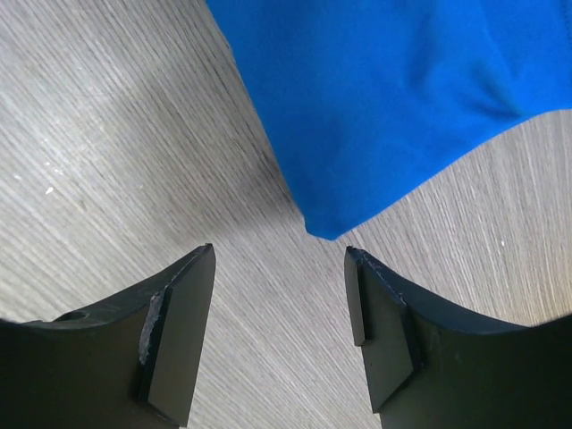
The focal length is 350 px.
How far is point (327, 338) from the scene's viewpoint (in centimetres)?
22.4

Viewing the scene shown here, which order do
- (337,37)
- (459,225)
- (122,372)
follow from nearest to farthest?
(122,372) < (337,37) < (459,225)

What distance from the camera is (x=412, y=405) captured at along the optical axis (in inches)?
3.08

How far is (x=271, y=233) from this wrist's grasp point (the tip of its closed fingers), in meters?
0.036

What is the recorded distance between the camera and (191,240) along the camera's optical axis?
0.173 metres

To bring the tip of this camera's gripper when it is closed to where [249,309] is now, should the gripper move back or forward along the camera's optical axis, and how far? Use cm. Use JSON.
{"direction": "forward", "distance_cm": 4.9}

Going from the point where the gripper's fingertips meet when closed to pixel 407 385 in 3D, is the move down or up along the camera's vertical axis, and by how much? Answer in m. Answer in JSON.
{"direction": "down", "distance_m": 0.022}

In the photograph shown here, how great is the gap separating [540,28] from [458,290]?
0.162 metres

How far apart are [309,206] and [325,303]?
7.6cm

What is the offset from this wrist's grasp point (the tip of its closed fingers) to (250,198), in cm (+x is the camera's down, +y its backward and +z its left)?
(-2.6, -2.5, 1.5)

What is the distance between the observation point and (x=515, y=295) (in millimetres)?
264

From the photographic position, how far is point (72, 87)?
0.445 feet

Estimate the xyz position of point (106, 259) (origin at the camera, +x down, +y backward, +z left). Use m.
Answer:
(0.022, -0.165, 0.085)

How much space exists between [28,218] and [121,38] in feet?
0.279

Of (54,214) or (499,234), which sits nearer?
(54,214)

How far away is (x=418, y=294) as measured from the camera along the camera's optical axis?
0.308ft

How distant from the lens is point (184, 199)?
16.5 centimetres

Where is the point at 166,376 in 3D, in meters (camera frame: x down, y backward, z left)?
(0.043, -0.091, 0.032)

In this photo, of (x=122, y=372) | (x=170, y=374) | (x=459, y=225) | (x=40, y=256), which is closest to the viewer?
(x=122, y=372)

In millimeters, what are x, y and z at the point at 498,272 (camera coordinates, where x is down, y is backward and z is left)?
(41, -248, -151)

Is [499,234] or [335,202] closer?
[335,202]

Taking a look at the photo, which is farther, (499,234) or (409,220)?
(499,234)

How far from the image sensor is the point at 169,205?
0.164m

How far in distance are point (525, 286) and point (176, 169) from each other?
264 mm

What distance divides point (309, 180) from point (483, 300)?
7.20 inches

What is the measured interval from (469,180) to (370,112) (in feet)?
0.319

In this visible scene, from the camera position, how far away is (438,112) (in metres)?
0.163
